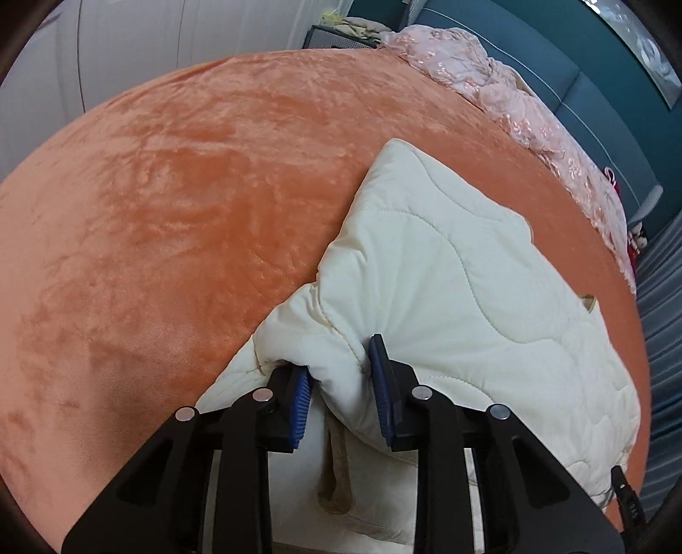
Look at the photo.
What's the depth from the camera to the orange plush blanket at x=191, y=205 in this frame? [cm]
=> 14.9 cm
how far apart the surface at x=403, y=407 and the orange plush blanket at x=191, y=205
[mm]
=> 166 mm
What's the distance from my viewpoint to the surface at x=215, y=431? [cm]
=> 6.1 cm
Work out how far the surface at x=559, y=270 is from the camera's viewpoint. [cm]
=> 30.0 cm
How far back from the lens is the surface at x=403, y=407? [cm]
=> 7.1 cm
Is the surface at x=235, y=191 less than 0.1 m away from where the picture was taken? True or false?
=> false
